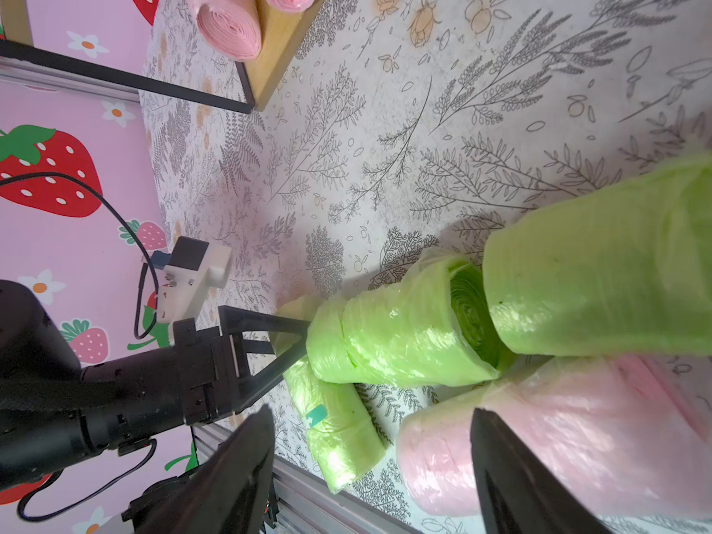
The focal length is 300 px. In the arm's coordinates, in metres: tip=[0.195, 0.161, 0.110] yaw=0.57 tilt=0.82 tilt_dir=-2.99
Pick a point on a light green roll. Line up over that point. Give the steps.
Light green roll: pixel (411, 334)
Where the gripper would land: (461, 365)
Error right in the image: about -0.024 m
Error up in the image: about 0.009 m
Image right, in the arm's axes = (cos(yaw), sin(yaw)) = (cos(0.57), sin(0.57)) = (0.842, 0.540)
Image up, in the arm's axes = (-sin(yaw), cos(yaw)) = (-0.540, 0.842)
Move = error right * image right + error up * image up = -0.024 * (0.842, 0.540) + 0.009 * (-0.540, 0.842) = (-0.025, -0.005) m
New position = tip + move = (0.195, 0.161) + (-0.025, -0.005) = (0.170, 0.156) m
Distance to move = sqrt((-0.025)^2 + (-0.005)^2) = 0.025 m
Lined up before the move (within 0.02 m)? 0.025 >= 0.02, so no
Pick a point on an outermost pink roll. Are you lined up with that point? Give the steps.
Outermost pink roll: pixel (228, 19)
Where the gripper would land: (461, 365)
Error right in the image: about -0.228 m
Error up in the image: about 0.216 m
Image right, in the arm's axes = (cos(yaw), sin(yaw)) = (cos(0.57), sin(0.57)) = (0.842, 0.540)
Image up, in the arm's axes = (-sin(yaw), cos(yaw)) = (-0.540, 0.842)
Move = error right * image right + error up * image up = -0.228 * (0.842, 0.540) + 0.216 * (-0.540, 0.842) = (-0.309, 0.059) m
New position = tip + move = (0.195, 0.161) + (-0.309, 0.059) = (-0.114, 0.220) m
Distance to move = sqrt((-0.309)^2 + 0.059^2) = 0.315 m
Lined up (within 0.02 m)? 0.315 >= 0.02, so no
